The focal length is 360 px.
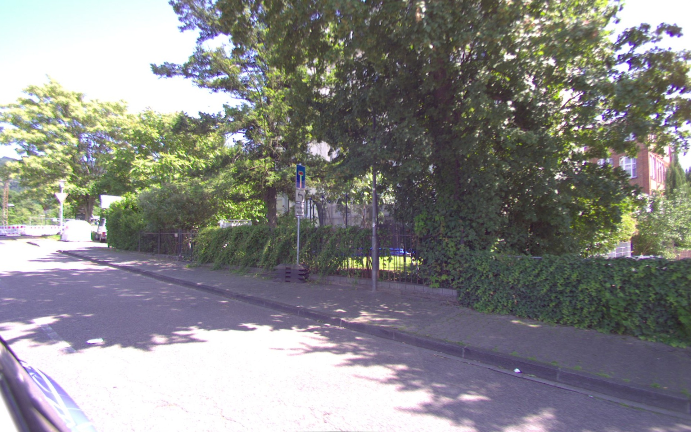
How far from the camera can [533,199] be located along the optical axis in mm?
7069

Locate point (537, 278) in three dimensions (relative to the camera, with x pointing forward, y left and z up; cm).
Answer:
(568, -312, -97)

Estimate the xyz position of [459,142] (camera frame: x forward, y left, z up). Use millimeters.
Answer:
(6218, -2059, 1220)

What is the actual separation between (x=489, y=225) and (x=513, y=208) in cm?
131

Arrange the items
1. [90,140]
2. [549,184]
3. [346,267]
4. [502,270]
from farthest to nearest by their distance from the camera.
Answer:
[90,140]
[346,267]
[549,184]
[502,270]

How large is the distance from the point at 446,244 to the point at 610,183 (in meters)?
3.13

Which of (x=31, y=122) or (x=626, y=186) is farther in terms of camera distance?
(x=31, y=122)

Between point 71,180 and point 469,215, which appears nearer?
point 469,215

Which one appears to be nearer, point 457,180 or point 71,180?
point 457,180

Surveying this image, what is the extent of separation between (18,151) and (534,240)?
42951mm

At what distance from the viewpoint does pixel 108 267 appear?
13.1 metres

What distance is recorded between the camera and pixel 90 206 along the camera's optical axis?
1366 inches

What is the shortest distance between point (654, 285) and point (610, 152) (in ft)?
16.4

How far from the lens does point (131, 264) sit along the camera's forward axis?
13.1 meters

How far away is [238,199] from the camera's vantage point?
15978mm

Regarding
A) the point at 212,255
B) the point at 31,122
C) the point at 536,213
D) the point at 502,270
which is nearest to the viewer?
the point at 502,270

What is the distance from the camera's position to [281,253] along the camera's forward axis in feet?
33.9

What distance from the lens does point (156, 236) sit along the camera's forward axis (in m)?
17.7

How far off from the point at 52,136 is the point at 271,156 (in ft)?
88.5

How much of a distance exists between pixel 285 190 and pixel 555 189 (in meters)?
10.2

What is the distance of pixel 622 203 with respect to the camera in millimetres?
8018

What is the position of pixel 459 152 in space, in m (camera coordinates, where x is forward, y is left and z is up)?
(6.46, -2.15, 1.10)

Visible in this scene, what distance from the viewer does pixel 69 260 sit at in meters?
14.9
